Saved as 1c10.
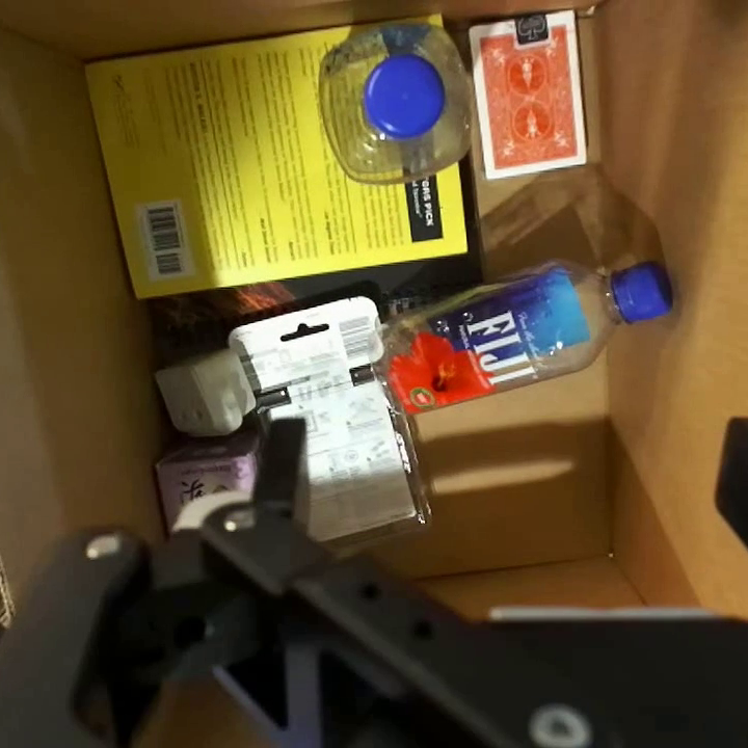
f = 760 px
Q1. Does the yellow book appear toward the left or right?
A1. Left.

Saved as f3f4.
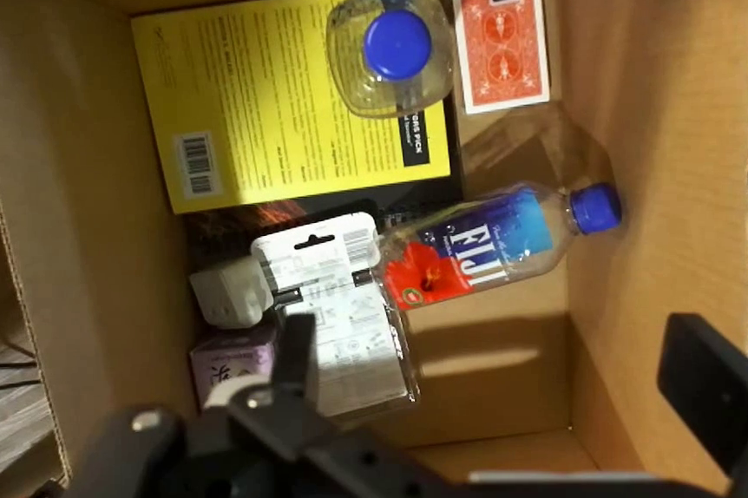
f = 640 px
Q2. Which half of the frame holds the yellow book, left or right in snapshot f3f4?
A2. Left.

